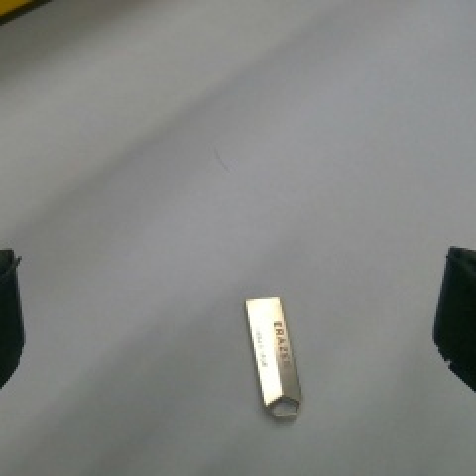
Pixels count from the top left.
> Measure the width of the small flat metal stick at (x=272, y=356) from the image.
Somewhere near 1.2 cm.
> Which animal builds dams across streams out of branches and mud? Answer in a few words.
The beaver
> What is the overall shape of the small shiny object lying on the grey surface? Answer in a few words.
Long, narrow bar
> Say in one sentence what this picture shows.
A small shiny metallic stick with lettering on it lies on a plain grey surface, with dark gripper fingers at the left and right edges.
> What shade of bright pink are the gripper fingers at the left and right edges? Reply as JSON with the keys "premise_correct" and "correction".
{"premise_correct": false, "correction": "The gripper fingers are black or very dark, not bright pink."}
